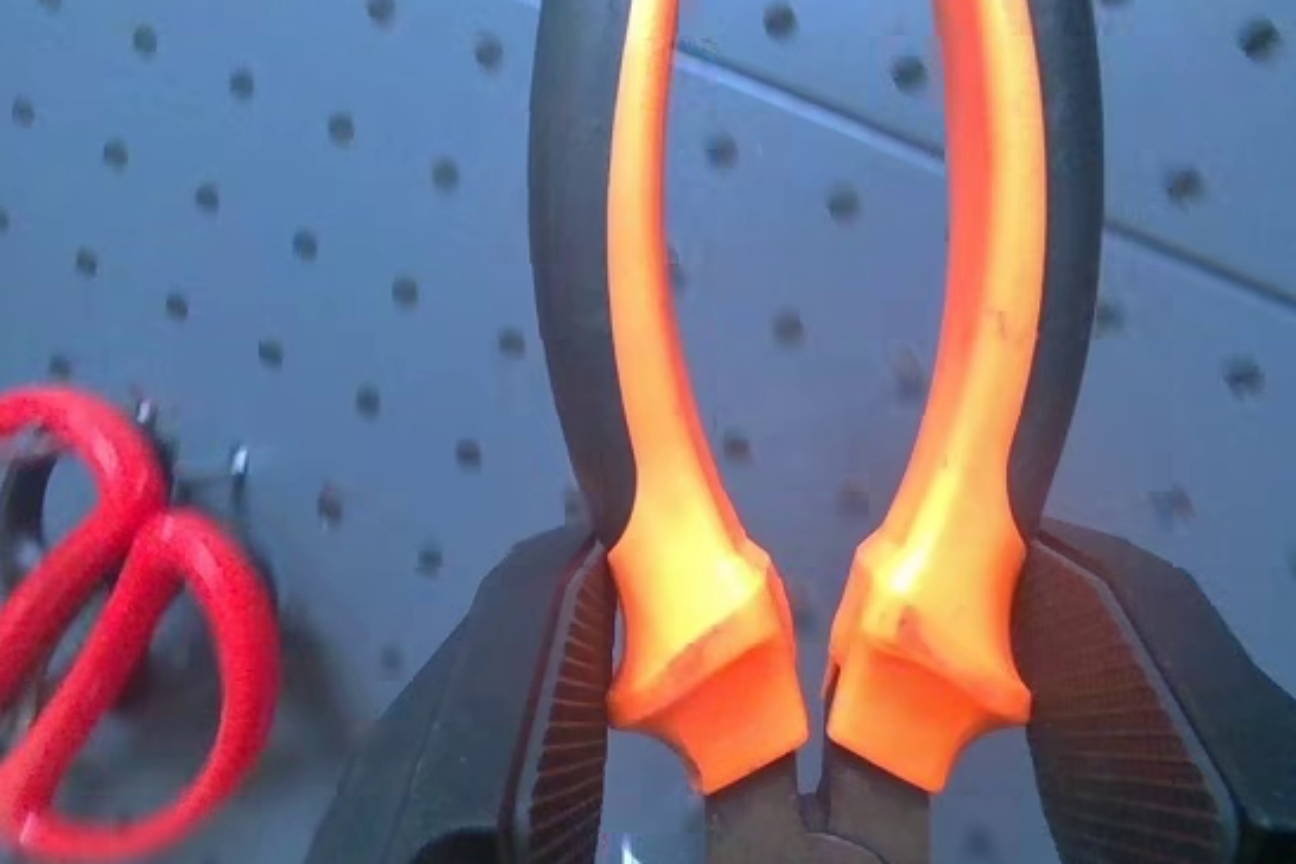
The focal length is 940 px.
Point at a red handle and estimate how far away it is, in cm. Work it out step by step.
Position in the image: (181, 549)
Opposite edges: (74, 662), (249, 768)
Span in pixels = √((249 − 74)² + (768 − 662)²) = 205 px
Real span ≈ 3.5 cm
Distance = focal length × real span / span in pixels = 940 × 3.5 / 205 = 16.0 cm
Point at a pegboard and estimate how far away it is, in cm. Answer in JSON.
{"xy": [245, 98], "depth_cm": 18.3}
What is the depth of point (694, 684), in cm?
8.4
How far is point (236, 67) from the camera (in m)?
0.183
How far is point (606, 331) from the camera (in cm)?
8.1
